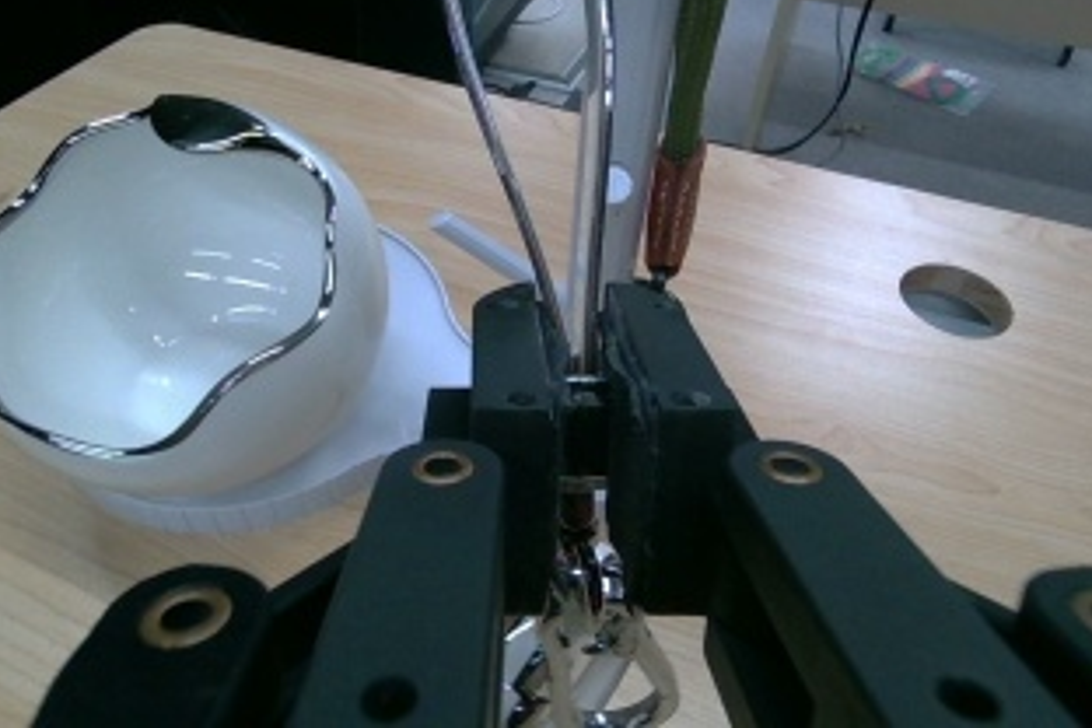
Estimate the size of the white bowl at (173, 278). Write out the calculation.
Real size ≈ 12.2 cm
Edge pixels: (32, 450), (326, 156)
Size in pixels = √((326 - 32)² + (450 - 156)²) = 416 px
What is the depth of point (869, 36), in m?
2.026
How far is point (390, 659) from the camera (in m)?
0.051
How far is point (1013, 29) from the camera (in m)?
1.293
